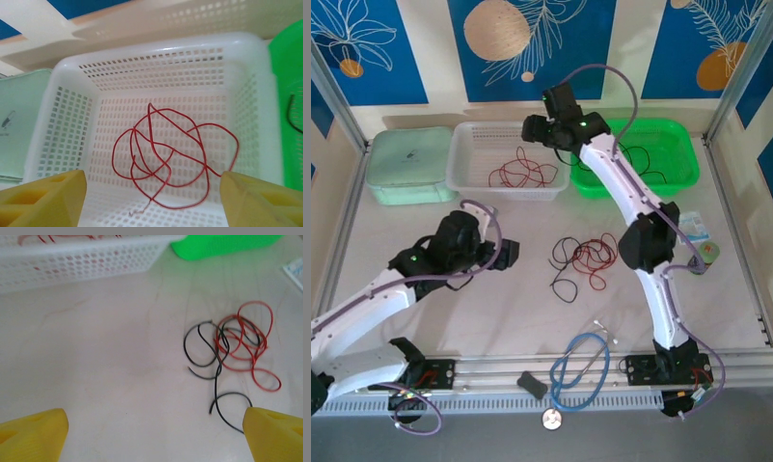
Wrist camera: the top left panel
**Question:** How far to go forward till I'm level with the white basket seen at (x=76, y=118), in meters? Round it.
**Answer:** About 0.25 meters.

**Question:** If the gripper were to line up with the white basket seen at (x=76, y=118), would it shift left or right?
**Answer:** Left.

